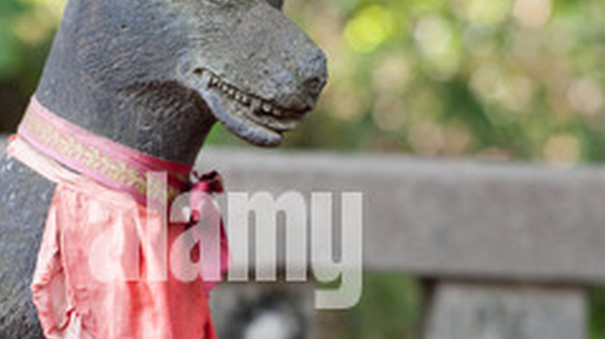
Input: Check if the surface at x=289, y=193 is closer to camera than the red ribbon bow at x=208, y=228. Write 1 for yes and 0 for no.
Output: 0
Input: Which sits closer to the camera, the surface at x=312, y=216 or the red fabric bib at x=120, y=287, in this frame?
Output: red fabric bib at x=120, y=287
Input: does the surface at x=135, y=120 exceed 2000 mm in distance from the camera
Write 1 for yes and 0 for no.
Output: 0
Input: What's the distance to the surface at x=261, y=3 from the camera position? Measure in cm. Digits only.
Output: 114.0
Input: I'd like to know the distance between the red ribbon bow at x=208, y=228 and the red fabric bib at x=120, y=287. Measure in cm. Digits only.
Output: 9.9
